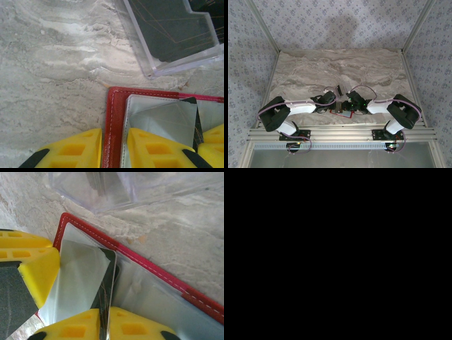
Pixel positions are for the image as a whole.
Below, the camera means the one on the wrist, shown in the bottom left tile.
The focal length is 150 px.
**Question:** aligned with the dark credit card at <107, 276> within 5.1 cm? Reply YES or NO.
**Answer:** YES.

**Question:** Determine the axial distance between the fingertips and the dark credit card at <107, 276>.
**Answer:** 0.9 cm.

